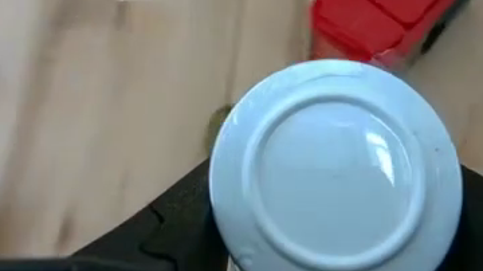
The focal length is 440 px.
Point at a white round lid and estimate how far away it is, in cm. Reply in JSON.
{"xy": [334, 188], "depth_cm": 7.5}
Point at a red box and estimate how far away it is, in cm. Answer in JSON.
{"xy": [385, 0], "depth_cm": 20.0}
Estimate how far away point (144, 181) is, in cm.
25.3
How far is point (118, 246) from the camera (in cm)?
6.1
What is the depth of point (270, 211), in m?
0.075
